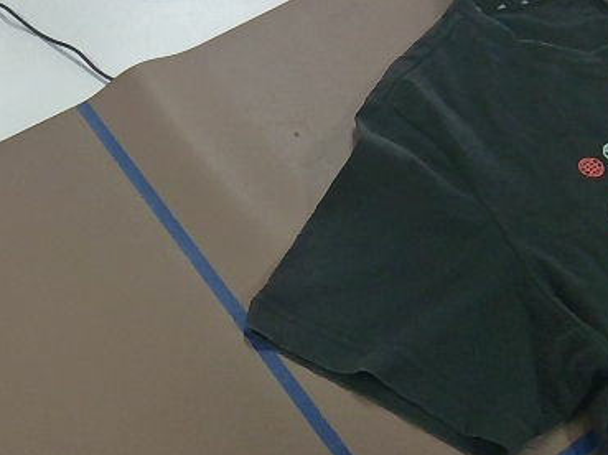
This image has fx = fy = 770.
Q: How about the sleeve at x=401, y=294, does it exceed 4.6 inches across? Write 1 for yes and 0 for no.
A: 1
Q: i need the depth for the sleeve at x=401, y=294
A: I'd say 50.5 centimetres.
